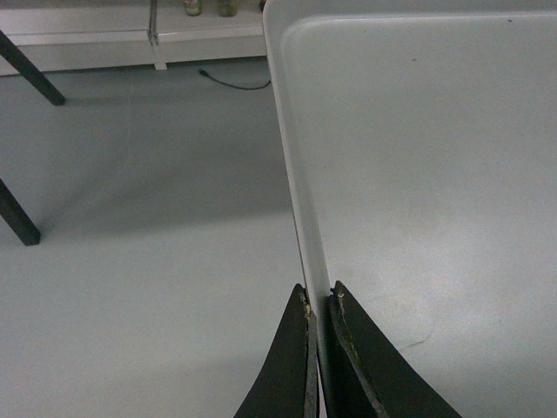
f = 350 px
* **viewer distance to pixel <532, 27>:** 178 millimeters.
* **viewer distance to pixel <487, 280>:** 109 millimeters.
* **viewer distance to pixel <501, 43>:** 170 millimeters.
